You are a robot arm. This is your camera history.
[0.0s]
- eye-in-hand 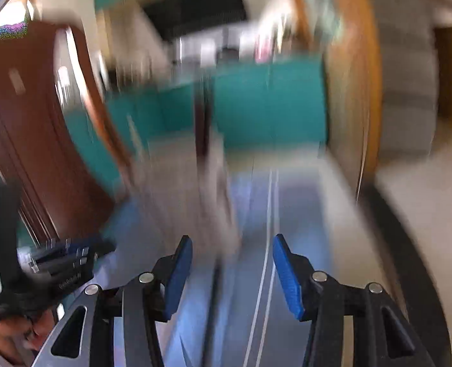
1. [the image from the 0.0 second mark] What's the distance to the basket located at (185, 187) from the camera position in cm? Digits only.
21.7
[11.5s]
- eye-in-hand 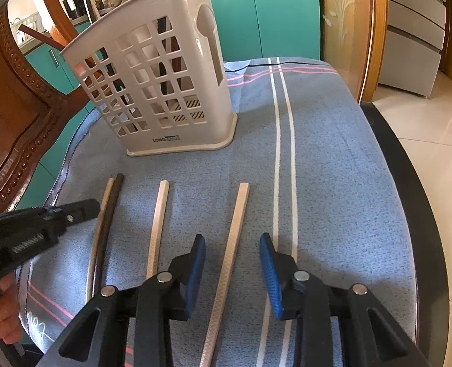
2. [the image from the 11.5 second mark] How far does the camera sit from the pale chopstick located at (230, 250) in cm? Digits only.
12.6
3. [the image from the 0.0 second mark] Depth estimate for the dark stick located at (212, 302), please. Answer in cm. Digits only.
22.4
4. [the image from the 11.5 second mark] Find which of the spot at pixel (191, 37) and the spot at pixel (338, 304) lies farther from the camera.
spot at pixel (191, 37)
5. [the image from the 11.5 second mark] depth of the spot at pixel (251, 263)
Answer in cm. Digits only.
12.1
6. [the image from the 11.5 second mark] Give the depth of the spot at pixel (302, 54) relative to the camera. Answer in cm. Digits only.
107.5
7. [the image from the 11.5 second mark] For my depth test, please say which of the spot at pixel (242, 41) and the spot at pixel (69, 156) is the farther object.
spot at pixel (242, 41)
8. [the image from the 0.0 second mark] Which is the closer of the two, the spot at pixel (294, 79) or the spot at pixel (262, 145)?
spot at pixel (294, 79)
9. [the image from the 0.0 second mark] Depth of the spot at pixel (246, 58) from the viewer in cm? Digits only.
113.4
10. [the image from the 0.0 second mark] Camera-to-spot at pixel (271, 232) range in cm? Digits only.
29.8
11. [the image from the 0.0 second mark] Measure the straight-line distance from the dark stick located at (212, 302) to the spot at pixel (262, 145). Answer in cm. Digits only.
135.9
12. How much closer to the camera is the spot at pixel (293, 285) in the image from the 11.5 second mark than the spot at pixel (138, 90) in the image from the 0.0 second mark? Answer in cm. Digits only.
109.5
